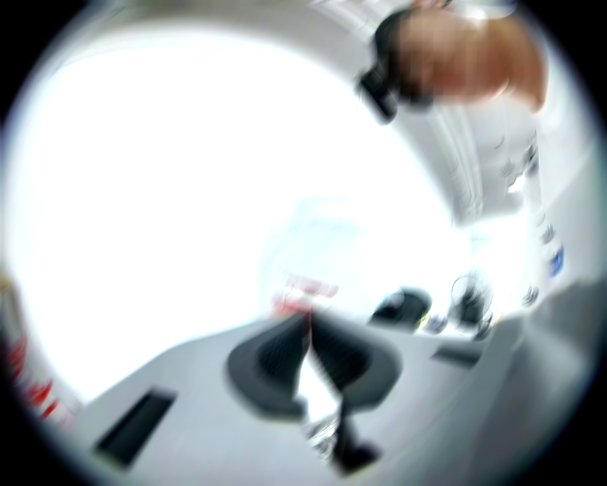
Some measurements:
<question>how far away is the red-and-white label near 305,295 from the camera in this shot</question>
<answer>25.3 cm</answer>
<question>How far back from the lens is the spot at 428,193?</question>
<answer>127.0 cm</answer>
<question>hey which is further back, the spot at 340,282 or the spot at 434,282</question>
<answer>the spot at 434,282</answer>
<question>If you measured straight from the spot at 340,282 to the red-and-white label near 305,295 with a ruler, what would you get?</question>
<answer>6.9 cm</answer>
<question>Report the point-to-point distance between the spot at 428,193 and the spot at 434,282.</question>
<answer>108.6 cm</answer>
